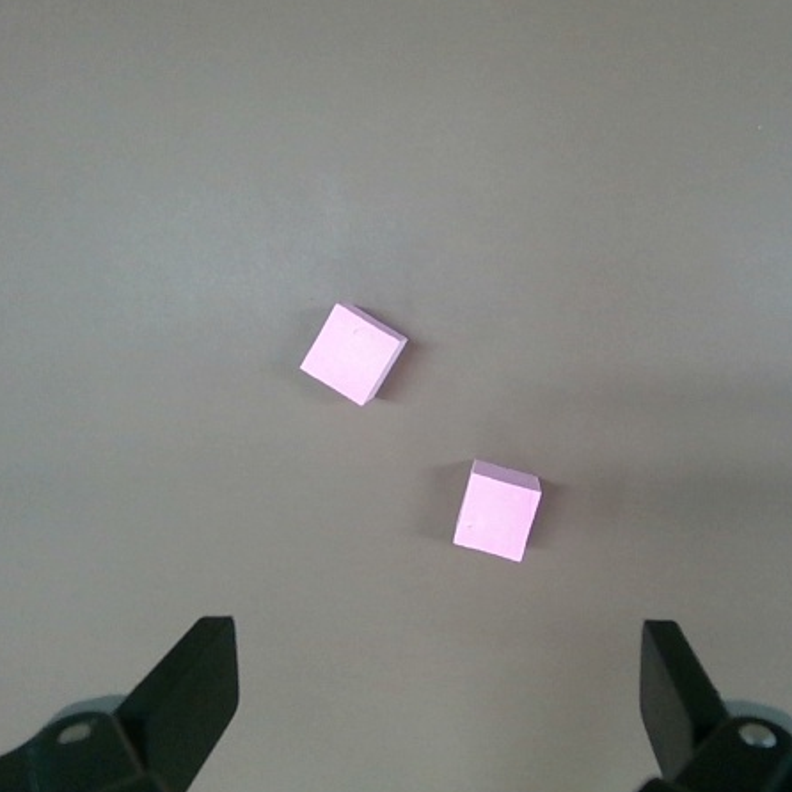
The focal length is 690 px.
the pink cube at pixel 356,348 left-right offset relative to the gripper - left 0.093 m
fingertip advance needed to reach the pink cube at pixel 356,348 - 0.407 m
required vertical TCP shift to the pink cube at pixel 356,348, wrist frame - up 0.069 m
